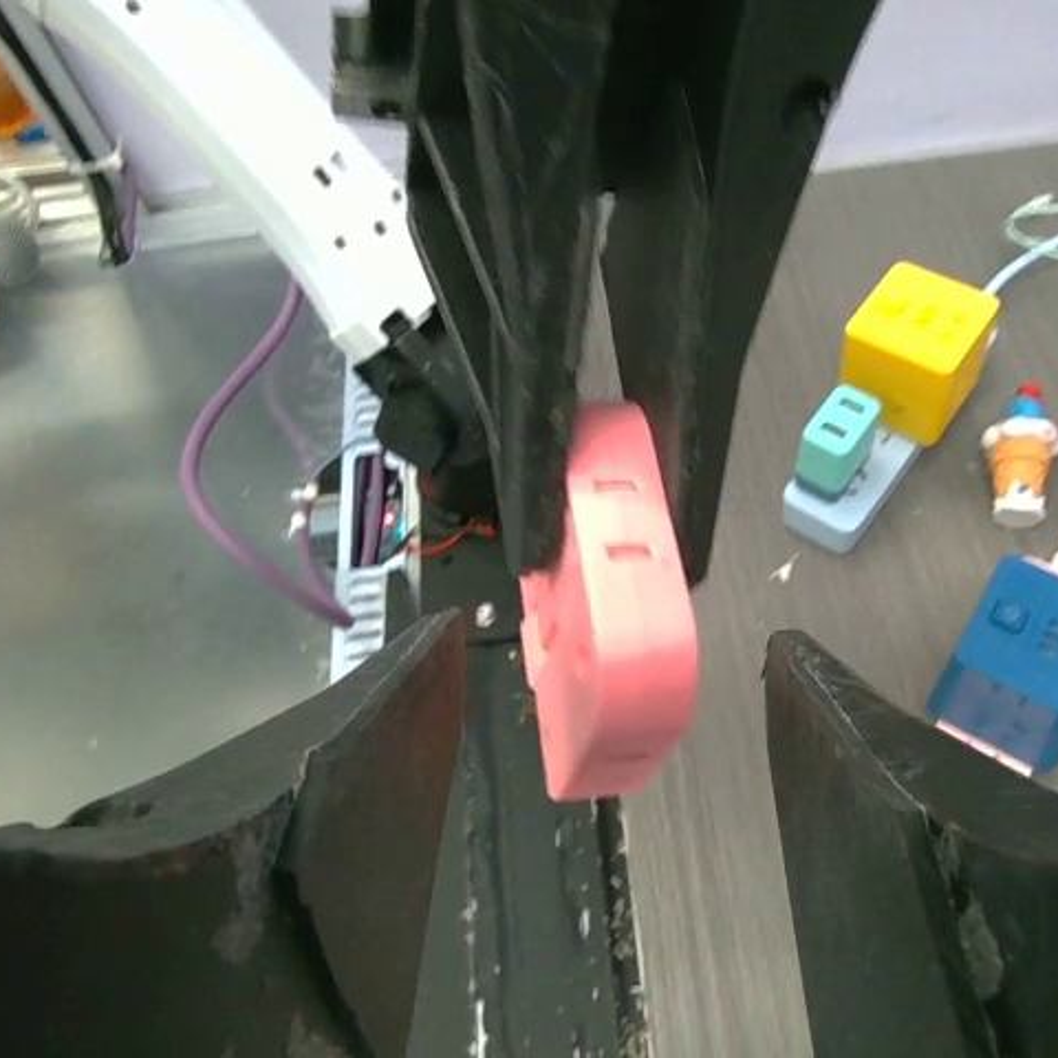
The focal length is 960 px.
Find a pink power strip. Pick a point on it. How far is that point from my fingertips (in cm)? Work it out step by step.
Where the fingertips would meet: pixel (611, 640), depth ≈ 14.9 cm
Pink power strip: pixel (609, 622), depth ≈ 14.6 cm
Ahead = object depth - fingertip depth = 14.6 - 14.9 = -0.3 cm
Right of the fingertips ≈ 0.0 cm
Down from the fingertips ≈ -0.3 cm
Distance = √(ahead² + right² + down²) = √((-0.3)² + 0.0² + (-0.3)²) = 0.4 cm
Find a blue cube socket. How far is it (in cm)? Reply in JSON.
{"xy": [1026, 688], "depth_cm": 37.2}
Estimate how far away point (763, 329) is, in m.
0.60
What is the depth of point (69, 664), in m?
0.50
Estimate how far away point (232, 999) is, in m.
0.06
